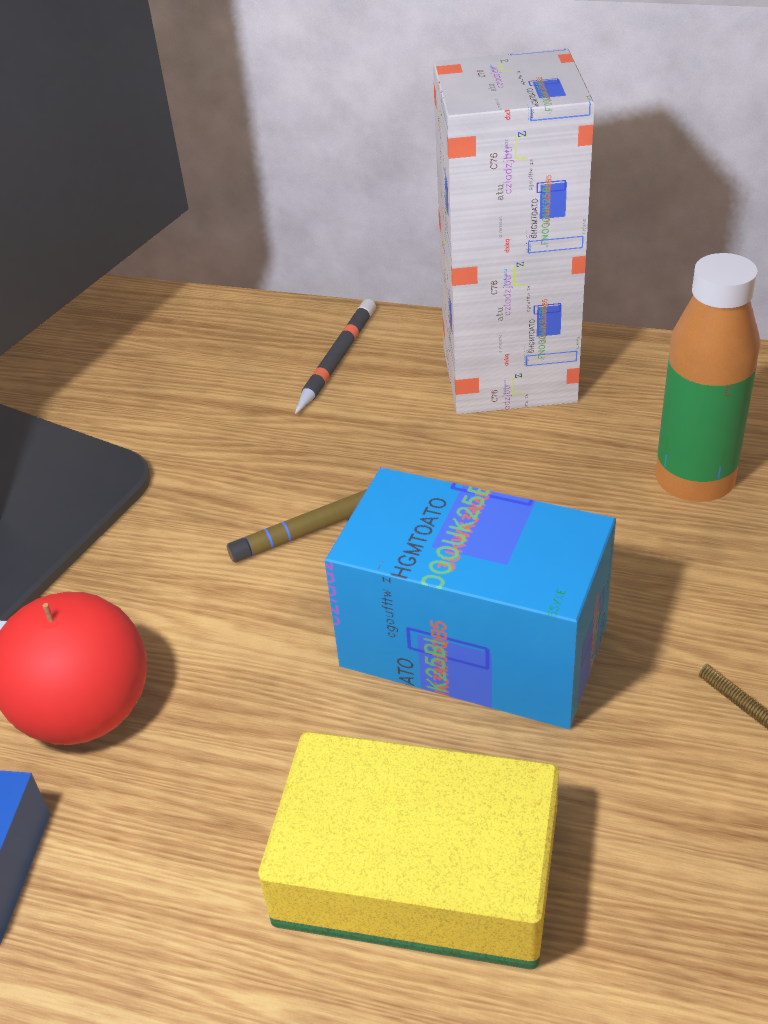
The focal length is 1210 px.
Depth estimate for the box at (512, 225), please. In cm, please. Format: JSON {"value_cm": 65.7}
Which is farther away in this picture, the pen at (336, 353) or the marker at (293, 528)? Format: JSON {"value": "pen"}
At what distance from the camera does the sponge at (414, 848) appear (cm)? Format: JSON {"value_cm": 48.0}
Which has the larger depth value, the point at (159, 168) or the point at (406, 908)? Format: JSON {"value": "point at (159, 168)"}
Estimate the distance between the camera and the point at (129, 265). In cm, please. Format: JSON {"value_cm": 106.2}
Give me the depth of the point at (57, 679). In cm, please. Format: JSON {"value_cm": 53.6}
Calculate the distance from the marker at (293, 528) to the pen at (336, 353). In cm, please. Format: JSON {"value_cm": 16.5}
